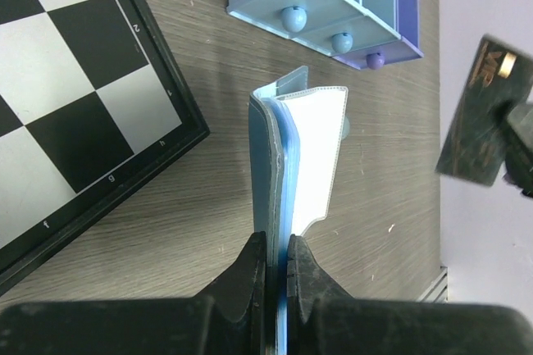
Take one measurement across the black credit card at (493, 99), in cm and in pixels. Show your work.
Physical span ≈ 8.4 cm
Endpoints: (465, 179), (512, 47)
Apparent span = √((512 - 465)² + (179 - 47)²) = 140 px
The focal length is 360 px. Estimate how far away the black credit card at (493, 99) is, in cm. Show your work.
Depth = focal length · physical span / apparent span = 360 · 8.4 / 140 = 21.6 cm
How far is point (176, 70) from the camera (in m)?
0.20
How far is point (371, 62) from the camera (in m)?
0.38
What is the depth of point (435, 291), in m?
0.73
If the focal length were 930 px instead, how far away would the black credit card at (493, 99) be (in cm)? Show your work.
Depth = focal length · physical span / apparent span = 930 · 8.4 / 140 = 55.8 cm
